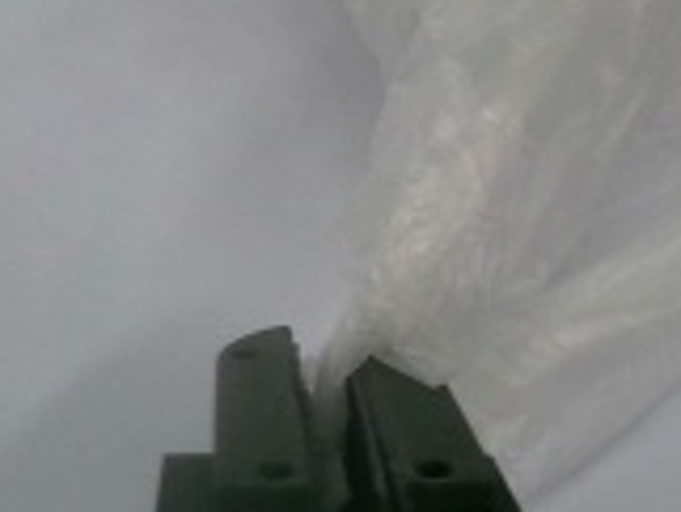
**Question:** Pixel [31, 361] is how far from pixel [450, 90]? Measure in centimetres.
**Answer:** around 6.8 centimetres

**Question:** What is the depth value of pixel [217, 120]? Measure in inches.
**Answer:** around 5.9 inches

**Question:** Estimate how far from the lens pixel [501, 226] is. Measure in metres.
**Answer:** around 0.123 metres

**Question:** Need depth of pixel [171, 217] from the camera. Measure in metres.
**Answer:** around 0.138 metres

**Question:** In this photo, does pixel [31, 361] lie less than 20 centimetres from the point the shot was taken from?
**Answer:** yes

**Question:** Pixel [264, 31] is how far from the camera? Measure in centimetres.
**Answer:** around 16.0 centimetres

